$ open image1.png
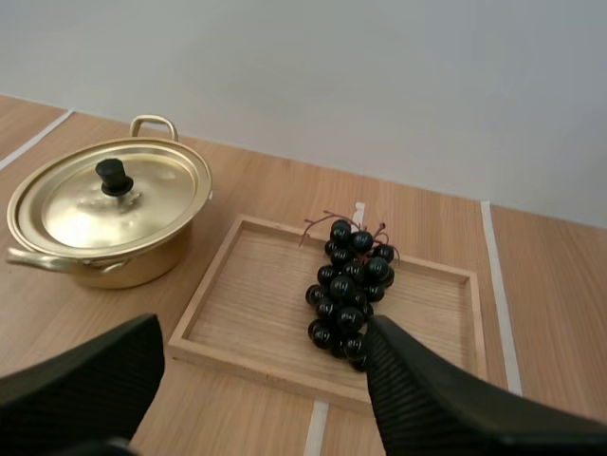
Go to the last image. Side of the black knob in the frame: left.
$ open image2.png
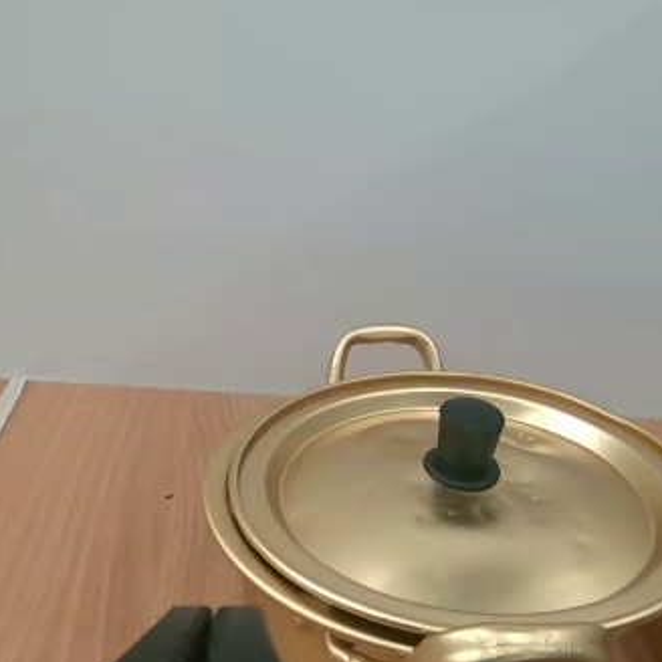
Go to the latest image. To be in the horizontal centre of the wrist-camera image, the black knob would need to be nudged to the left.
